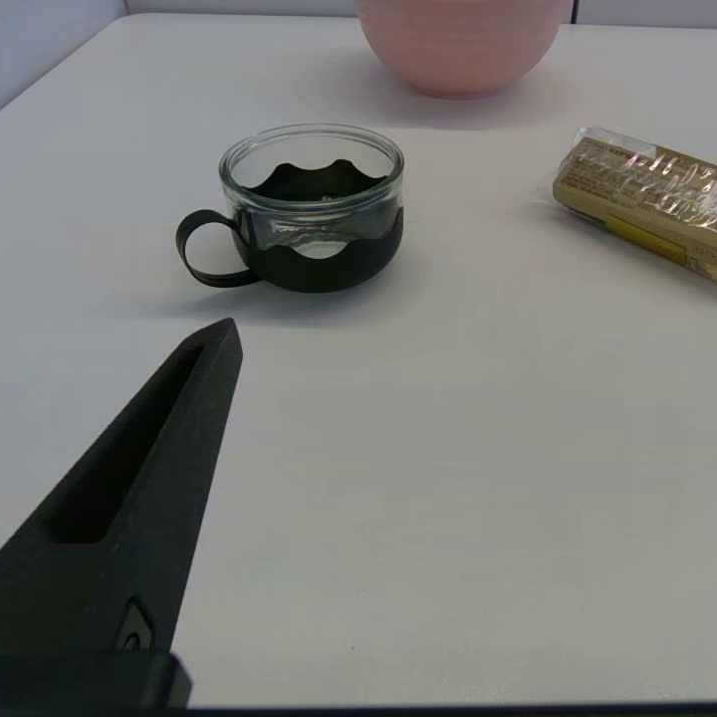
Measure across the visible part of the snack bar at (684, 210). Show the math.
Real size ≈ 4.9 cm
Edges: (667, 259), (702, 161)
Size in the image = √((702 − 667)² + (259 − 161)²) = 104 px
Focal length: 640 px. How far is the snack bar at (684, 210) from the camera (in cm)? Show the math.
Depth = focal length × real size ÷ size in the image = 640 × 4.9 ÷ 104 = 30.2 cm
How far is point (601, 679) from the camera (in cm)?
16.9
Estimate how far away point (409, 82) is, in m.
0.433
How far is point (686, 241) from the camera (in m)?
0.289
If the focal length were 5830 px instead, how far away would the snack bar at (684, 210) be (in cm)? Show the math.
Depth = focal length × real size ÷ size in the image = 5830 × 4.9 ÷ 104 = 274.7 cm
